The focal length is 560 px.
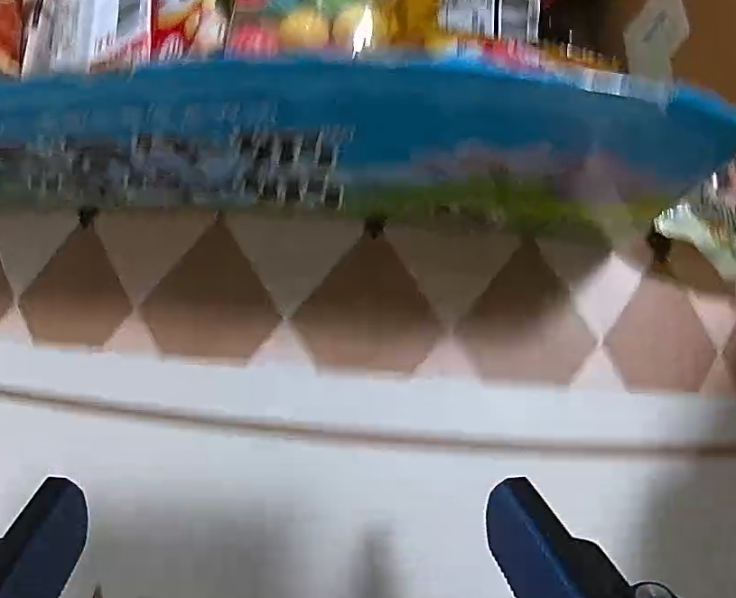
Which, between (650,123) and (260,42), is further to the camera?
(260,42)

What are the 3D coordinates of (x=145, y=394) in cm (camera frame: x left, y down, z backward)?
(8.4, 3.6, -19.6)

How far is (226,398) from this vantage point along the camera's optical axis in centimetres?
19.7

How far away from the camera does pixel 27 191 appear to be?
0.181 m

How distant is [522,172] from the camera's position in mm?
144

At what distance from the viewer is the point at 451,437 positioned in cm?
19.5

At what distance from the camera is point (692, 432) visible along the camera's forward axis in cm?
19.6

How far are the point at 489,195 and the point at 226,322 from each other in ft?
0.346

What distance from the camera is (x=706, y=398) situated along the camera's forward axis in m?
0.198

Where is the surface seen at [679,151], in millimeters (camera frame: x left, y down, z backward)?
(-75, -35, -114)

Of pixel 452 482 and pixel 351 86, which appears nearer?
pixel 351 86

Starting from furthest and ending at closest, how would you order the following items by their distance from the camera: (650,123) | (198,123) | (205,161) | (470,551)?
(470,551) > (205,161) > (198,123) > (650,123)

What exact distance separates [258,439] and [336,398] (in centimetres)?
3.2

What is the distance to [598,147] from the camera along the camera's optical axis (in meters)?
0.121

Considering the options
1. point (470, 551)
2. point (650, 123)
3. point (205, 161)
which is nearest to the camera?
point (650, 123)

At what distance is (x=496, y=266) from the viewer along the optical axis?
0.208 meters

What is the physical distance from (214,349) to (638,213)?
157 millimetres

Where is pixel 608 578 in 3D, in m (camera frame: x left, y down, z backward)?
(-0.042, 0.045, -0.078)

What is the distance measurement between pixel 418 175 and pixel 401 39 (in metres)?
0.060

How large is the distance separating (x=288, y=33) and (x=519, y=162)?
0.083 meters

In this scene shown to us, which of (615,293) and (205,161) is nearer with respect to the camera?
(205,161)

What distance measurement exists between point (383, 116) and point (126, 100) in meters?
0.057

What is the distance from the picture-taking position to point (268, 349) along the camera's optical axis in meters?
0.201
